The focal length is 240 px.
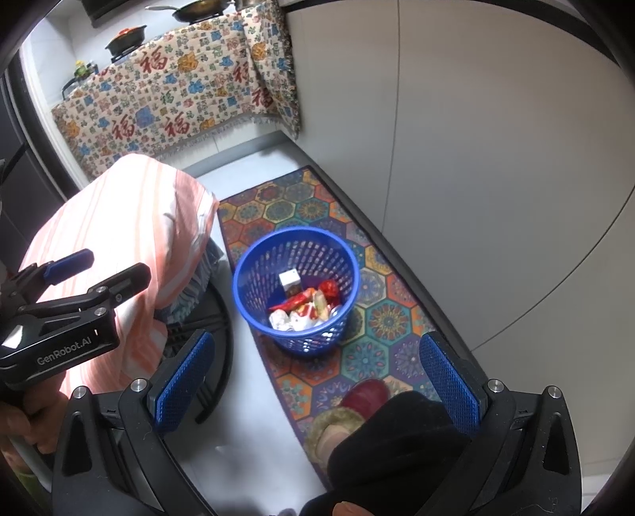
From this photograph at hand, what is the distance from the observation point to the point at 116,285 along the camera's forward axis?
110 mm

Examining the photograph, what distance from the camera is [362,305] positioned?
2.216 feet

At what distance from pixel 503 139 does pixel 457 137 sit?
0.085m

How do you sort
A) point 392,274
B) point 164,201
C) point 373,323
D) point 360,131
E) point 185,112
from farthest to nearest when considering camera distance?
1. point 185,112
2. point 392,274
3. point 373,323
4. point 360,131
5. point 164,201

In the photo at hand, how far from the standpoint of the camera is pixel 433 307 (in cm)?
60.5

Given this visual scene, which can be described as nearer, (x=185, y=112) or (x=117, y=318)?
(x=117, y=318)

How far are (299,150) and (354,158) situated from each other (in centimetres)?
66.6

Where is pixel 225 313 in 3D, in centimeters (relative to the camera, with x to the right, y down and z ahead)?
(-26.2, 15.0, 69.5)

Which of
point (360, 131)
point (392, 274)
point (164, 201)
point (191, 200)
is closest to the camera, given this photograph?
point (164, 201)

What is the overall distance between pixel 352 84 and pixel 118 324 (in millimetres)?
634

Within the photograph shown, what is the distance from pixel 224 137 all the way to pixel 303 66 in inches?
23.99

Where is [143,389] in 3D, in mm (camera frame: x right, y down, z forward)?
(-57, 43, 60)

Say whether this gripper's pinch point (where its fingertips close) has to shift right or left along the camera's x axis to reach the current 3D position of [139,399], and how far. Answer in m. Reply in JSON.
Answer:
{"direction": "left", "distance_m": 0.057}

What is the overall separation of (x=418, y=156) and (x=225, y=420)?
0.782 m

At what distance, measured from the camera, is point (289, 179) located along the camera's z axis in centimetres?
104.5

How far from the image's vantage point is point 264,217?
0.923 m

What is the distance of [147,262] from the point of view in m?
0.265

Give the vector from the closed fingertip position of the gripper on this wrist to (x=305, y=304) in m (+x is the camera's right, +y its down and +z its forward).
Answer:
(-0.020, 0.069, 0.500)

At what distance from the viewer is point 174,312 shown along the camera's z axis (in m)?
0.416

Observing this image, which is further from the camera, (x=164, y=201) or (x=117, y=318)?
(x=164, y=201)

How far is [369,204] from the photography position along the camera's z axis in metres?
0.675

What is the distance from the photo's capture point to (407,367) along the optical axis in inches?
22.06

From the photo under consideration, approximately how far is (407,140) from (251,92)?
836 millimetres

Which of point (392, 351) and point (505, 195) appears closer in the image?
point (505, 195)

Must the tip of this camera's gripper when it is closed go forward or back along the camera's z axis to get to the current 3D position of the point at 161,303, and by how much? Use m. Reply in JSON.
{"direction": "forward", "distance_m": 0.179}

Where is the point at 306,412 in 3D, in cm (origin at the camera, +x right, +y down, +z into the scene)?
(-1.6, 36.9, 53.1)

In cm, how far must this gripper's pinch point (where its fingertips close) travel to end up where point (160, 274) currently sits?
25.3
